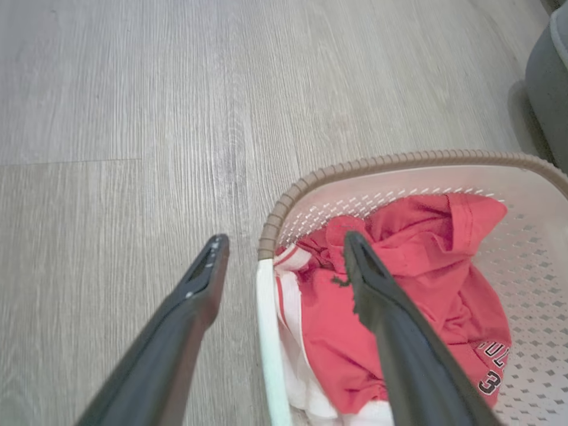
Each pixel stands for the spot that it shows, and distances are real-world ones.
The distance of the spot at pixel (118, 335) from the spot at pixel (213, 117) is about 25.9 cm.
The estimated distance from the spot at pixel (113, 136) to the spot at pixel (313, 192) is 25.3 cm.
Comparing the spot at pixel (394, 308) with the spot at pixel (213, 117), the object at greater depth is the spot at pixel (213, 117).
Between the spot at pixel (113, 136) and the spot at pixel (313, 192), the one that lies farther from the camera is the spot at pixel (113, 136).
The camera is separated from the spot at pixel (122, 206) by 30.9 cm.
